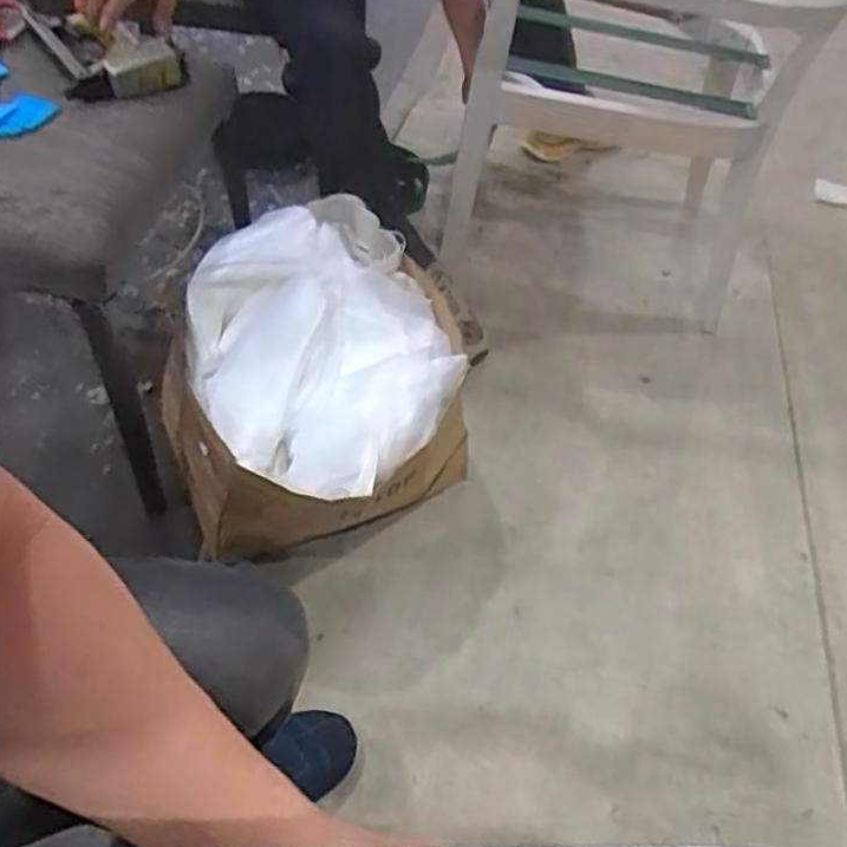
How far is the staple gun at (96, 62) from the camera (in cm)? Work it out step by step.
Opposite edges: (41, 46), (187, 65)
Physical size ≈ 18.3 cm
Size in pixels = sqrt((187 - 41)^2 + (65 - 46)^2) = 147 px
Focal length ≈ 790 px
Distance = focal length * physical size / size in pixels = 790 * 18.3 / 147 = 98.3 cm
